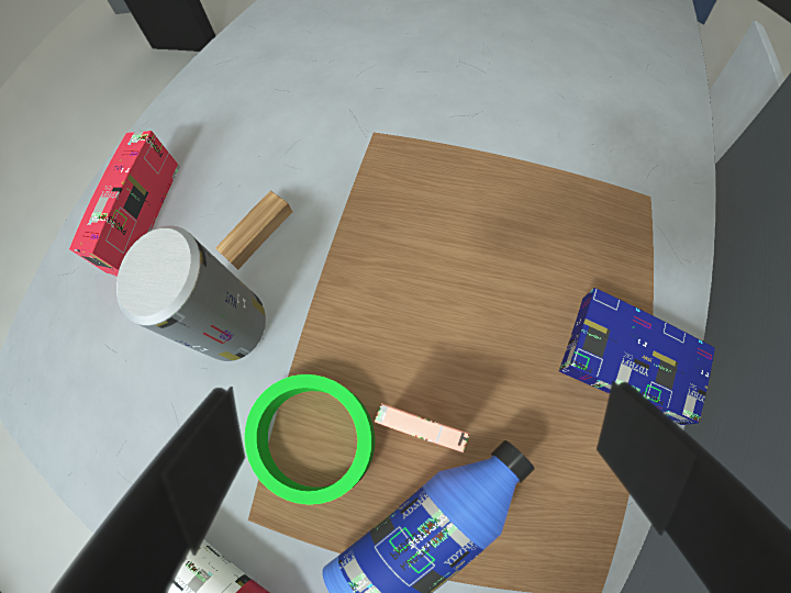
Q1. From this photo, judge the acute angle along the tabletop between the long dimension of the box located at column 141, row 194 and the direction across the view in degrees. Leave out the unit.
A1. 80

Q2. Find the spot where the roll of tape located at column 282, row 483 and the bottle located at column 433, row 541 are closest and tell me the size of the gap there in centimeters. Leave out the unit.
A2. 3.1

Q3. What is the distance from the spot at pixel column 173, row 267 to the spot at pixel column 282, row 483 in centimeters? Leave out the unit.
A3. 16.8

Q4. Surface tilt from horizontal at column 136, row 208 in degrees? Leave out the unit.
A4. 90

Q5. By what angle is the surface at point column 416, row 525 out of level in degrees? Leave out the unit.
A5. 34

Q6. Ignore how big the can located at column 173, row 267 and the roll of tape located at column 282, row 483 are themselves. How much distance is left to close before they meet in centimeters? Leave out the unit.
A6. 4.0

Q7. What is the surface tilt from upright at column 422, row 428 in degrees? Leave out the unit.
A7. 90

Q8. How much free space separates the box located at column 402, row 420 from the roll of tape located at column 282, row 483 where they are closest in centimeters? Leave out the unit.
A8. 0.9

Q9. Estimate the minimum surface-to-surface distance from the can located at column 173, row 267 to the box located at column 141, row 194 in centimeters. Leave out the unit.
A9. 10.1

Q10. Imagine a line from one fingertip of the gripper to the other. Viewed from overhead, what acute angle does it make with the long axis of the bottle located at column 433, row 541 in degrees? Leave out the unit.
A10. 42

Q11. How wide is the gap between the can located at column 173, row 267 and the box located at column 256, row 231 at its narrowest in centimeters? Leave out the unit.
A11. 1.8

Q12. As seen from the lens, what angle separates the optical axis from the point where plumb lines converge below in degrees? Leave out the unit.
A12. 19

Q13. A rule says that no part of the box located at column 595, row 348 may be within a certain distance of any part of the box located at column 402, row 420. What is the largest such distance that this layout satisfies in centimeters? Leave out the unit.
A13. 9.4

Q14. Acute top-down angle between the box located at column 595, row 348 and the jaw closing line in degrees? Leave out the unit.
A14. 26

